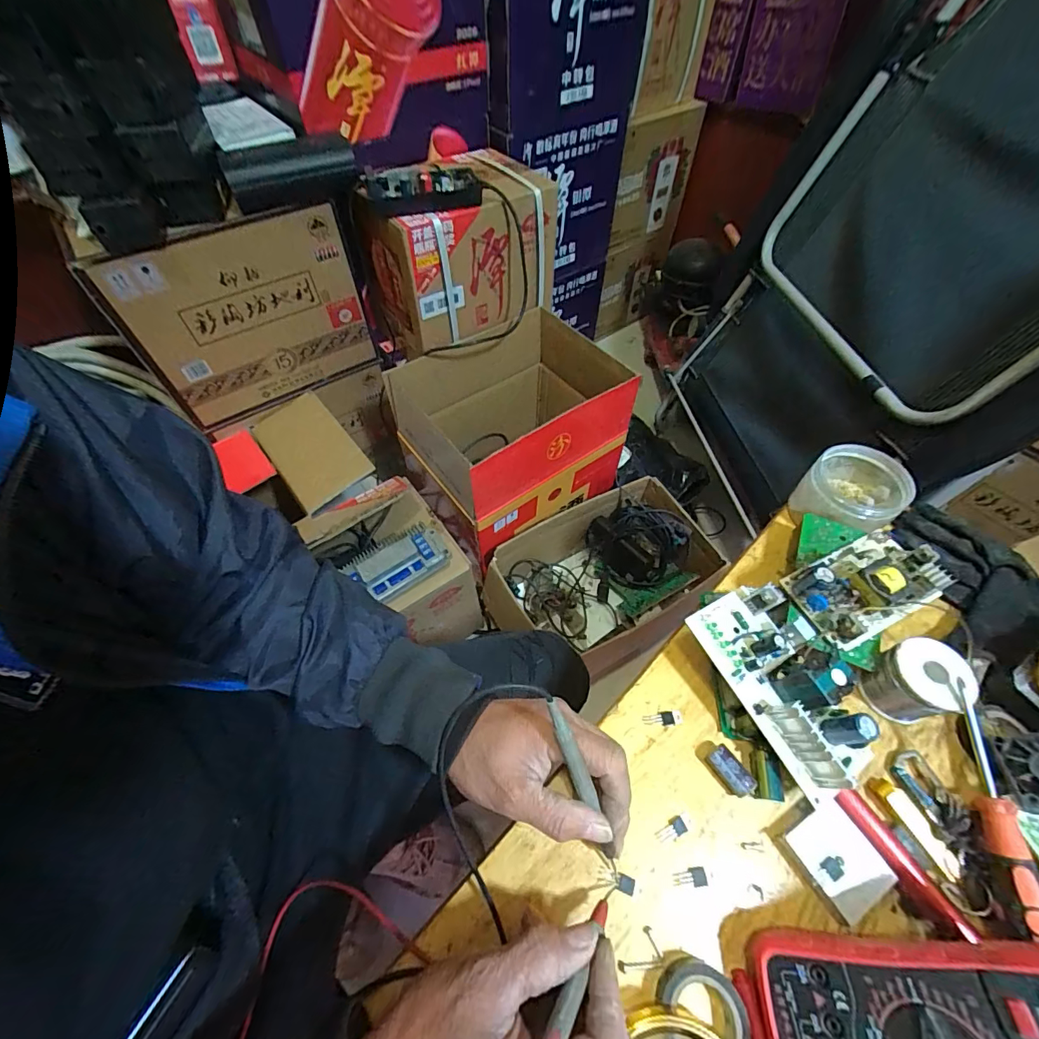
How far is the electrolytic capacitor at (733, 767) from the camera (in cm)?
33.7
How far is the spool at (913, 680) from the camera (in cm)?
35.3
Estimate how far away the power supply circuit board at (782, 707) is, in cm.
33.9
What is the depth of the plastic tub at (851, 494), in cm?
45.3
